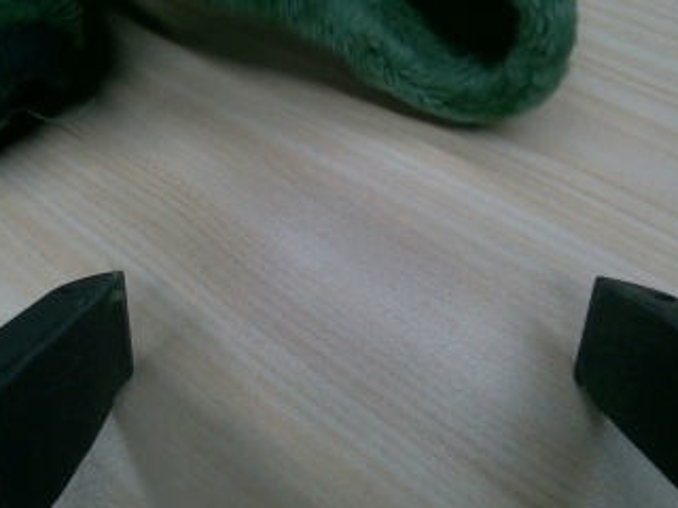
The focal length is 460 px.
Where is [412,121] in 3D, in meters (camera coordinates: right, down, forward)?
(0.020, -0.037, 0.132)

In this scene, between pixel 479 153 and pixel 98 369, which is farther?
pixel 479 153

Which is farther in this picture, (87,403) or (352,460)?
(352,460)

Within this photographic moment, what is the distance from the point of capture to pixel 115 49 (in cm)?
13.9

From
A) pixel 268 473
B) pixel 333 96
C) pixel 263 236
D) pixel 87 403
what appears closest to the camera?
pixel 87 403

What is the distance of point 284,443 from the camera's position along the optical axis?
0.091 metres

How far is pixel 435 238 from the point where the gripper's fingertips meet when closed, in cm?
2.5

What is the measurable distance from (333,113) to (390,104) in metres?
0.017

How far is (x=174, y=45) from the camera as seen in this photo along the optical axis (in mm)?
141

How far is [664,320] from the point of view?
69mm

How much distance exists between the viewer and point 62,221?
0.110 meters

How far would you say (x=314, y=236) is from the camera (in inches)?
4.45

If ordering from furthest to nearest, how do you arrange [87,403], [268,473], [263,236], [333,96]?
[333,96] → [263,236] → [268,473] → [87,403]

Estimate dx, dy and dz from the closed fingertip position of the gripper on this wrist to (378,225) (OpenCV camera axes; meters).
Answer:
(0.009, -0.014, 0.003)

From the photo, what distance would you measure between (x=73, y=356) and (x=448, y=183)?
0.313 feet

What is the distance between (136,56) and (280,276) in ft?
0.289

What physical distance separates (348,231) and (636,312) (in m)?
0.061

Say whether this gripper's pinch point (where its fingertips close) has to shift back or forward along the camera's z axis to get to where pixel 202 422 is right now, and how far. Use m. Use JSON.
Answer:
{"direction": "back", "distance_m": 0.021}

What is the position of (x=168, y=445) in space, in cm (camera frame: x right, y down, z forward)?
(-3.4, 3.8, 8.9)

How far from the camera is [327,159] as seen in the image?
4.87 inches

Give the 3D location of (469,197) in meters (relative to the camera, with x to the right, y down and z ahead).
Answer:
(0.033, -0.014, 0.121)

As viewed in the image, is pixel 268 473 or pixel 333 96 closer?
pixel 268 473

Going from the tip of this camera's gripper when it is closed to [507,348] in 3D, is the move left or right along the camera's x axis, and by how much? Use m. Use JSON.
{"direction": "right", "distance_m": 0.036}

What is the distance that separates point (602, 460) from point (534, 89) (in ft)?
0.282

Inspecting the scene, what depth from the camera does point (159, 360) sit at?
0.318 feet

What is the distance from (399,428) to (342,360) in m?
0.018

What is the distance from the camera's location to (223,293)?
0.344 feet
